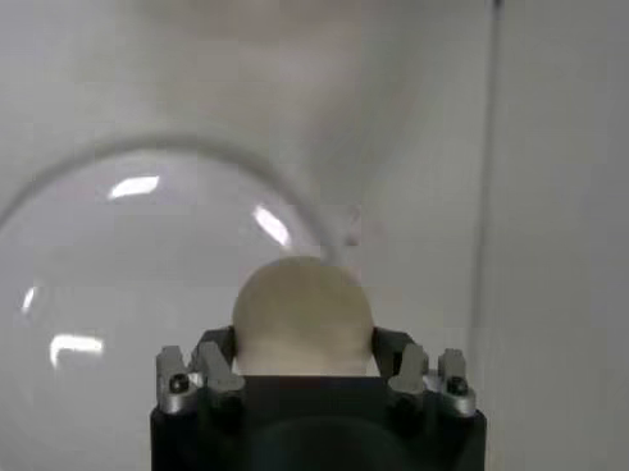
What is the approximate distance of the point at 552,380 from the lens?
387mm

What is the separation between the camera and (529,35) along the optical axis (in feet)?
1.525

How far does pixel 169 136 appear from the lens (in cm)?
39.0

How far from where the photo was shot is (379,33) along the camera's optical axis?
1.523 ft

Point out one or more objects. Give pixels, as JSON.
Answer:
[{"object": "bun", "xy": [301, 311]}]

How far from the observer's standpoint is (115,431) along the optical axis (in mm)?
364

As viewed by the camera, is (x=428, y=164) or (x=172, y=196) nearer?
(x=172, y=196)

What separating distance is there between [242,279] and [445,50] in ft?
1.137

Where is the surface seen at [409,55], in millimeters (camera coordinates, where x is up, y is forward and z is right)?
(200, 476, 105)

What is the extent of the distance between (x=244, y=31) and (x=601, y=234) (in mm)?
372

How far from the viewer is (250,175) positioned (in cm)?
41.3

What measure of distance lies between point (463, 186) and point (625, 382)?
0.792 feet

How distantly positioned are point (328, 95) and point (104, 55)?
22.1 centimetres

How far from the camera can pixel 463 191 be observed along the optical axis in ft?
1.616

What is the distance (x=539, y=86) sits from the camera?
0.443 metres

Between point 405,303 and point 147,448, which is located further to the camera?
point 405,303

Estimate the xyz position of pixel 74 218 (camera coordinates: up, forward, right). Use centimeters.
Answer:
(1.5, 35.8, -21.4)
